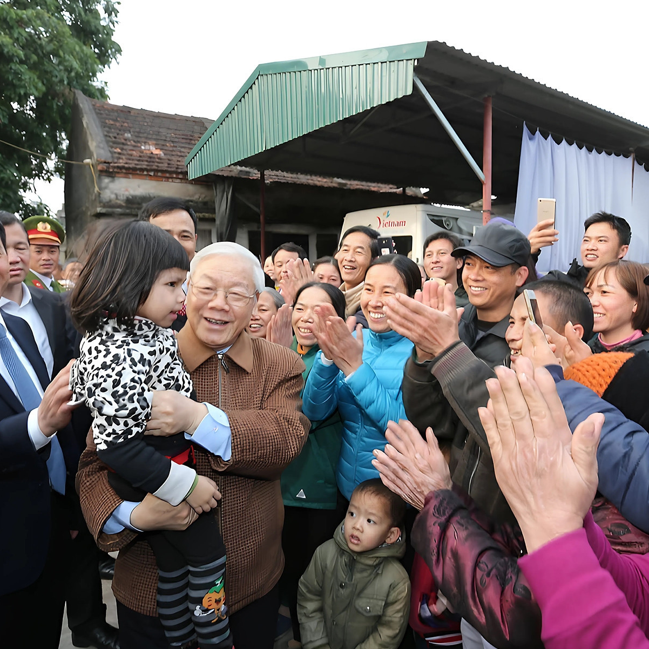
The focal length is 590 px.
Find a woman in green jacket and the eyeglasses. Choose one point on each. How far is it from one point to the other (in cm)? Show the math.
Woman in green jacket: pixel (310, 463), depth ~ 180.4 cm
Eyeglasses: pixel (228, 295), depth ~ 132.1 cm
Offset in the image plane ~ 48.5 cm
Depth offset = 180.4 - 132.1 = 48.3 cm
Distance = sqrt(offset in the image plane**2 + depth offset**2) = sqrt(48.5**2 + 48.3**2) = 68.4 cm
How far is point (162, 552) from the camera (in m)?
1.27
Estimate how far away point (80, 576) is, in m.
1.91
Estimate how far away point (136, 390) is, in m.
1.18
